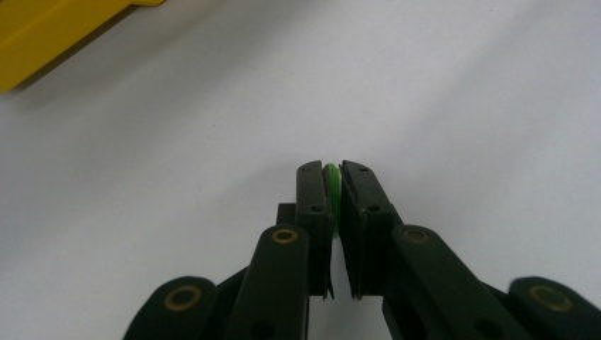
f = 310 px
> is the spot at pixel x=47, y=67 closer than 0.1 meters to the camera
No
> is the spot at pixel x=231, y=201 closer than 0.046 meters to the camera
No
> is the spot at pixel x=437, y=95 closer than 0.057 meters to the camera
No
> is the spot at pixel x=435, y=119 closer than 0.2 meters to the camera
Yes
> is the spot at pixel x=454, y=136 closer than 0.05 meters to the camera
No
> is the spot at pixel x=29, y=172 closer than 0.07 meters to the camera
No
